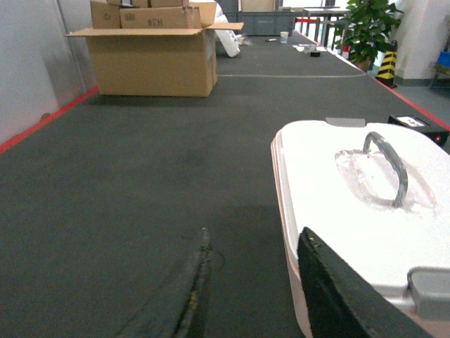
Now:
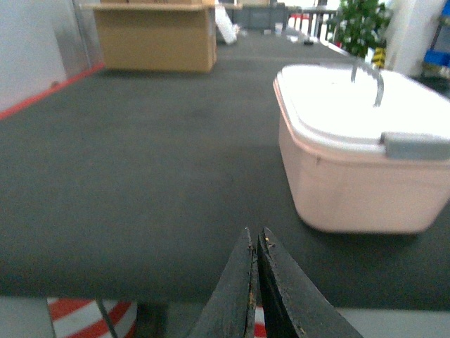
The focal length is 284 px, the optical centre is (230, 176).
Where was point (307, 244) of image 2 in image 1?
out of view
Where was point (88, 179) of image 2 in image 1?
[59, 260]
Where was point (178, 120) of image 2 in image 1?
[169, 166]
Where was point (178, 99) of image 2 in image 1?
[173, 136]
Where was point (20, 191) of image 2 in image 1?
out of view
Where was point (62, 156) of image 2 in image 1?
[35, 223]
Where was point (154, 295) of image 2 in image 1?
out of view
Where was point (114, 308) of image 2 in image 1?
out of view
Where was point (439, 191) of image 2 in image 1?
out of view
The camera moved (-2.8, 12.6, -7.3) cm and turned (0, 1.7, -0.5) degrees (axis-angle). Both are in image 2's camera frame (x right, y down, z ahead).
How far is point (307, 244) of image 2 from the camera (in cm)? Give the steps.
In image 1: out of view, so can't triangulate
Estimated depth ≈ 38.4 cm
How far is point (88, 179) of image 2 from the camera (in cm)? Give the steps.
In image 1: (59, 260)
Lens distortion: small
Without the rotation = (59, 260) rotated by (0, -1.7, 0.5) degrees = (47, 260)
Disparity in y = 260 - 179 = 81 px
Pixels from centre = 260 - 176 = 84 px
Depth = (focal length * move down - pixels from centre * move ahead) / disparity = (284 * 12.6 - 84 * (-7.3)) / 81 = (3578.4 - (-613.2)) / 81 = 4191.6 / 81 = 51.7 cm
